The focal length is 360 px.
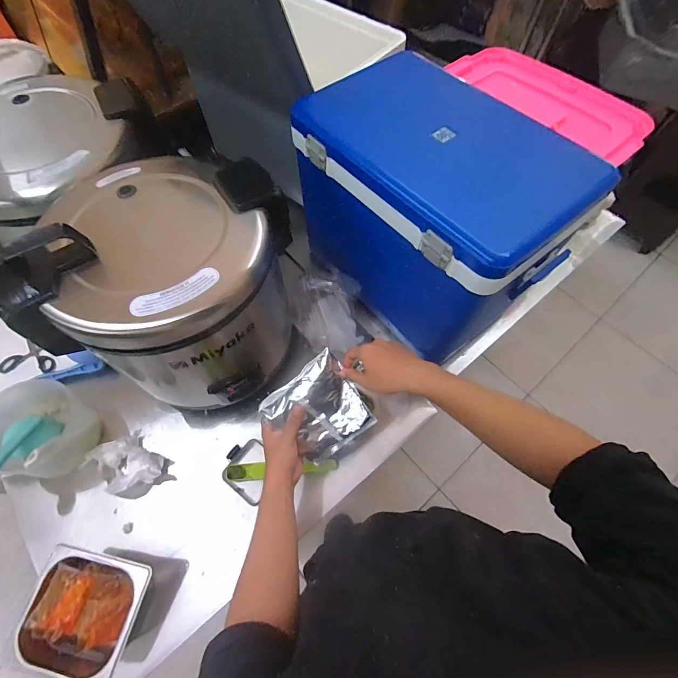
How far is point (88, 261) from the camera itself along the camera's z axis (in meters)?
0.536

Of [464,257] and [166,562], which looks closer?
[464,257]

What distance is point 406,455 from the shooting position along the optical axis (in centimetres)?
160.9

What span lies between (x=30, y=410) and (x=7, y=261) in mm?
425

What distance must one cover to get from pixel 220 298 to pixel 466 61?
893 mm

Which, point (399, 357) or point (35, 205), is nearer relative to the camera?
point (399, 357)

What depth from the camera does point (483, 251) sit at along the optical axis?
510 mm

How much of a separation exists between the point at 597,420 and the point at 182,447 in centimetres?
180.8

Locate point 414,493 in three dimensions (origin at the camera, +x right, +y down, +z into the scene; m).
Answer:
(0.329, 0.675, 1.564)

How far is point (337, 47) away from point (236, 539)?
121.2 cm

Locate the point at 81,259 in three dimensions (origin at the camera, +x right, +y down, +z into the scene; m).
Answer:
(-0.389, -0.120, 0.529)

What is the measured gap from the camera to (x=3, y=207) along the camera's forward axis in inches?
25.82

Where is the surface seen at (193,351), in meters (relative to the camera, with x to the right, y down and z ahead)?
(-0.257, 0.024, 0.624)

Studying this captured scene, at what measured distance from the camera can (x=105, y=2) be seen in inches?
33.81

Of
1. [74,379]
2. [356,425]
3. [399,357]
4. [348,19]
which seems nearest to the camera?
[399,357]

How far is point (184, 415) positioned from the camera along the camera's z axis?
785 mm

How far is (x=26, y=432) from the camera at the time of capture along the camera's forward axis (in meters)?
0.689

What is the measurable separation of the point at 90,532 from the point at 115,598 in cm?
15.5

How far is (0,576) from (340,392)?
180.6 centimetres

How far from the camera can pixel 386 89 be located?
0.655 meters

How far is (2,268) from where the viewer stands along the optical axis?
0.471 metres

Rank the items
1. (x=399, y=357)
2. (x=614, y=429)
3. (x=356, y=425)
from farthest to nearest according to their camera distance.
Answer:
(x=614, y=429)
(x=356, y=425)
(x=399, y=357)

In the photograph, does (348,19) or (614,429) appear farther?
(614,429)
